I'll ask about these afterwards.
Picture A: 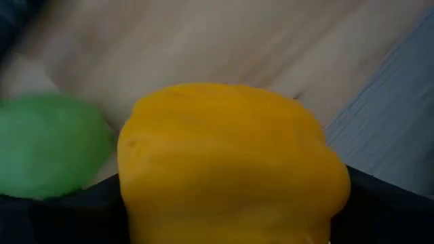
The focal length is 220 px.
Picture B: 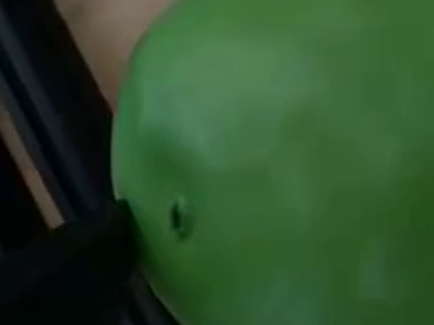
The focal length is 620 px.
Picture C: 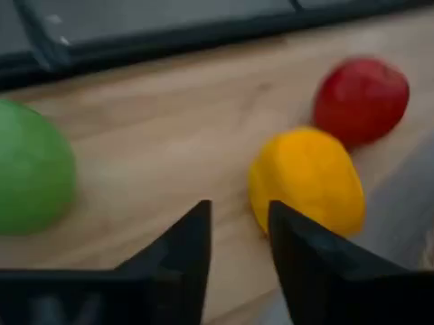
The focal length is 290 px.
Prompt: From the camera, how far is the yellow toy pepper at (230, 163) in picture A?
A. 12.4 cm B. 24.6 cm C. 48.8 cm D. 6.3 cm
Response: D.

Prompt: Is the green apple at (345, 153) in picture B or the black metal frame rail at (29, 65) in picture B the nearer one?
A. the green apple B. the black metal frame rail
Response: A.

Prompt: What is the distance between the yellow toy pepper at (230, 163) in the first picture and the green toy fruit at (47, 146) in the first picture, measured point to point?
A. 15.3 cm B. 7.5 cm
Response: A.

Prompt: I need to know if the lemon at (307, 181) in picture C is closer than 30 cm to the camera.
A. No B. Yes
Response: B.

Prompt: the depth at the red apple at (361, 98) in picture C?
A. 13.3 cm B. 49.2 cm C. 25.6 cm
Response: C.

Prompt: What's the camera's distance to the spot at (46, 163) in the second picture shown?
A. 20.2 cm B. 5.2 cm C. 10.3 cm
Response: A.

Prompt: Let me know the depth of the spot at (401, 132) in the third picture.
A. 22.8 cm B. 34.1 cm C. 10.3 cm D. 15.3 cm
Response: B.

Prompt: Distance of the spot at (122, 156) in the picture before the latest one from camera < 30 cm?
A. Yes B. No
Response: A.

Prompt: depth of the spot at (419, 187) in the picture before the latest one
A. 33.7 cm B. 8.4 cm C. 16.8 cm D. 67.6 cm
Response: B.

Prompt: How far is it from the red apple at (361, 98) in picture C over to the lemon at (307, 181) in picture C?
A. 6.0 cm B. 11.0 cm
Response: B.

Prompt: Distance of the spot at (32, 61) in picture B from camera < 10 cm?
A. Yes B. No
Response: B.

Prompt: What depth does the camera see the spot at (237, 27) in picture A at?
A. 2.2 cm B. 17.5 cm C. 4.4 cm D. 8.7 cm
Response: B.

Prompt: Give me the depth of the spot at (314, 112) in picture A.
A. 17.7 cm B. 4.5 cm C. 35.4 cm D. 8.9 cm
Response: A.

